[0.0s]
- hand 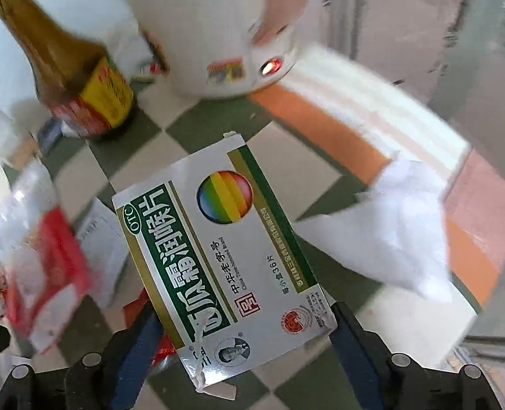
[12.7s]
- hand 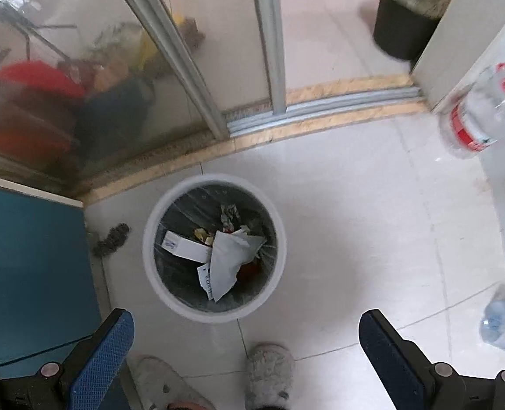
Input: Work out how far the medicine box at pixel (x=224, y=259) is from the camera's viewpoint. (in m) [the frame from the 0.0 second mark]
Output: 0.110 metres
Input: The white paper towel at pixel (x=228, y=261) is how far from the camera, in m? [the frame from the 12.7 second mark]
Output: 0.503 metres
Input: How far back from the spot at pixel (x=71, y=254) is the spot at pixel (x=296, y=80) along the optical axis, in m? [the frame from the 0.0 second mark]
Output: 0.038 metres
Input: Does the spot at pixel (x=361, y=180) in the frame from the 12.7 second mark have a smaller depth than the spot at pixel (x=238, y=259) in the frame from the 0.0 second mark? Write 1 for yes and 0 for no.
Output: 0
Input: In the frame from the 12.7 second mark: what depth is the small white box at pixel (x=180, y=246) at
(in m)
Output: 0.474 metres
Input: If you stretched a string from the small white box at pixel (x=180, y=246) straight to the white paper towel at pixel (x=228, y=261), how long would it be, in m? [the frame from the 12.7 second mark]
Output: 0.095 metres
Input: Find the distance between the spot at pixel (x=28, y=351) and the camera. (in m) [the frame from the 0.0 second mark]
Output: 0.190 metres
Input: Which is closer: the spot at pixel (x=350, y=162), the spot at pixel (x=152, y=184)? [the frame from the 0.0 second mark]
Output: The spot at pixel (x=152, y=184)
